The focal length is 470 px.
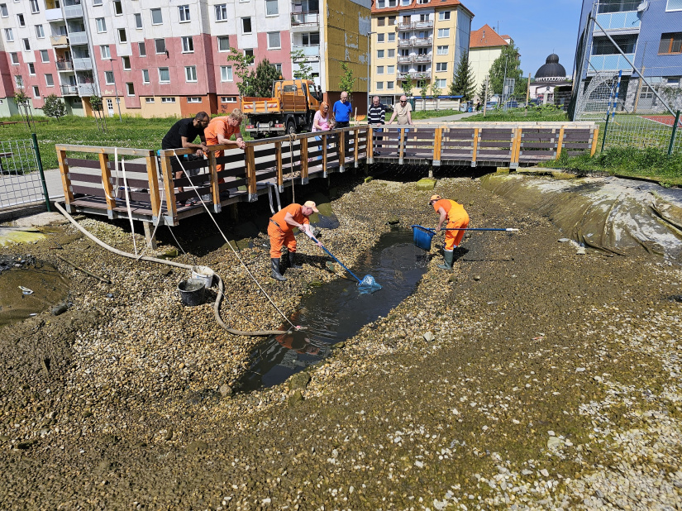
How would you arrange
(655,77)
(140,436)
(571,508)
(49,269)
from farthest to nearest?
(655,77)
(49,269)
(140,436)
(571,508)

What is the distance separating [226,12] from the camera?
127ft

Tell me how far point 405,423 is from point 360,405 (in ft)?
2.14

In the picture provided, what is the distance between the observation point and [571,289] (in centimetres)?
813

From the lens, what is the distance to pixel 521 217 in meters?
12.7

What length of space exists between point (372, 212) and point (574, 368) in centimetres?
934

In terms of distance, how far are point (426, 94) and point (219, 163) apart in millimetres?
56210

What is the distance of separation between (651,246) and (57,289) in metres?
10.8

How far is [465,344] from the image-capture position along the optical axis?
6.89m

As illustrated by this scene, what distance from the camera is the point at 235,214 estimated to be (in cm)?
1097

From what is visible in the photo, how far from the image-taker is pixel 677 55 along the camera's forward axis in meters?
33.6

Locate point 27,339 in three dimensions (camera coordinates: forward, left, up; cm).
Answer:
(629, 421, -113)

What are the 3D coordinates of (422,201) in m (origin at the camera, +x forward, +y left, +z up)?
(15.41, -2.69, 1.78)

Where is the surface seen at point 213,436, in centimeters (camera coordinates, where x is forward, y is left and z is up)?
(532, 145, -206)

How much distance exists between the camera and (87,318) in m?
6.98

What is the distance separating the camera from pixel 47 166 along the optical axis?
1400cm

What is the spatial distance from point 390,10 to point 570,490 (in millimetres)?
65427

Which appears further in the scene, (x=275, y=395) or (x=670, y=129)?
(x=670, y=129)

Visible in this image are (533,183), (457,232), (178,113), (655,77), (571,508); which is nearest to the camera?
(571,508)

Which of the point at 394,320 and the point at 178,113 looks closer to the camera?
the point at 394,320

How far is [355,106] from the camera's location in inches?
1703

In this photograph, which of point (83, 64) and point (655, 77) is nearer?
point (655, 77)

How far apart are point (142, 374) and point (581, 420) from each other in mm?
5444
